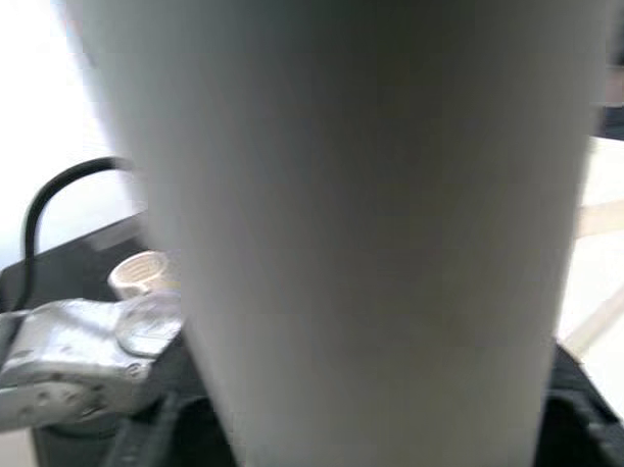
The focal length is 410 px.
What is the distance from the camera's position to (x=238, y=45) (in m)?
0.035

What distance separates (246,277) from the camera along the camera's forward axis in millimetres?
47

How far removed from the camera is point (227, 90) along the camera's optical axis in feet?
0.122

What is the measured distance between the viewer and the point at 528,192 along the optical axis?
0.043 m

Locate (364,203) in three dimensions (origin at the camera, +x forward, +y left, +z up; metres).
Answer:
(0.041, -0.005, 0.003)

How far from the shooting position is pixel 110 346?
0.189 m

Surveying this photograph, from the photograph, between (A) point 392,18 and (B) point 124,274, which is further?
(B) point 124,274

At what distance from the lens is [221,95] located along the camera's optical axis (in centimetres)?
3.8

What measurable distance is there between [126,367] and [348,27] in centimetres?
18.6

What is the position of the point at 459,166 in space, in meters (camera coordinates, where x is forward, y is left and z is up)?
(0.040, -0.014, 0.006)

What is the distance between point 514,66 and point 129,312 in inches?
8.00

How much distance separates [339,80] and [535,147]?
0.021 m

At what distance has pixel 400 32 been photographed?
34 millimetres

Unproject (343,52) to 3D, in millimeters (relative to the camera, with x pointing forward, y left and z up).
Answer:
(35, -3, 15)

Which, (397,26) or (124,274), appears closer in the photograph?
(397,26)

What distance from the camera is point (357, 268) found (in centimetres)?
4.5

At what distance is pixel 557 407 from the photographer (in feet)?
0.205

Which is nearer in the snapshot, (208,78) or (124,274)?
(208,78)

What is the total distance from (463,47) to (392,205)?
1.5 centimetres
